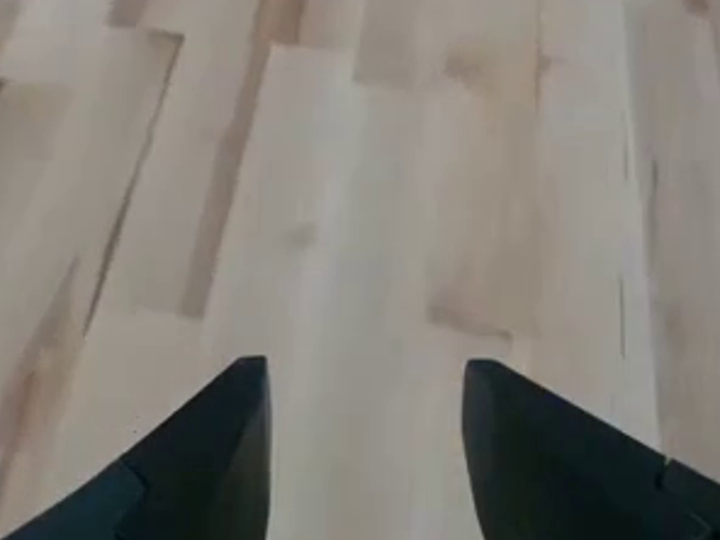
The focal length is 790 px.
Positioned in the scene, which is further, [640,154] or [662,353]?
[640,154]

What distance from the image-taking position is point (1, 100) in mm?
358

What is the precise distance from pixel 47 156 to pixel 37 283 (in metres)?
0.07

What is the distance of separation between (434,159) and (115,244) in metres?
0.14

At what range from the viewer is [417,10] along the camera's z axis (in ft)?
1.33

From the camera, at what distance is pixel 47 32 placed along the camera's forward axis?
38.2cm

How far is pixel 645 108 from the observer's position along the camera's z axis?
15.09 inches

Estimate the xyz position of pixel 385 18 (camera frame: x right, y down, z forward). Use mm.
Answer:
(12, -129, 402)

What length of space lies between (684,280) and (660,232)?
2.5cm

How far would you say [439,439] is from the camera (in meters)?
0.29

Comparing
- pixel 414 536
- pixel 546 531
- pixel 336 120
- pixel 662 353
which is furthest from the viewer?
pixel 336 120

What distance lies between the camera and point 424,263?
1.084 ft

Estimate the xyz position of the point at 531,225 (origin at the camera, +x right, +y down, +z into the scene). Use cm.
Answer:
(7.3, -1.9, 34.4)

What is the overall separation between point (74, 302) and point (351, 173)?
5.15 inches

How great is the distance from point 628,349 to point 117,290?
204 millimetres

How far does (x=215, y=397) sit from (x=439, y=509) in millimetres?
205

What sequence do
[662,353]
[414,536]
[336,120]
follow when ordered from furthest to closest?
1. [336,120]
2. [662,353]
3. [414,536]

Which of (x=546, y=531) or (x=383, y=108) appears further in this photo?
(x=383, y=108)

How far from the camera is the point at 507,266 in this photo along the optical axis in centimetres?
33.3

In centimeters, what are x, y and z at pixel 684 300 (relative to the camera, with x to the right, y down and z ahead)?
(13.1, 1.2, 33.1)

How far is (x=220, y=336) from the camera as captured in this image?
0.31 meters

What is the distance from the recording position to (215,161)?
0.35 meters
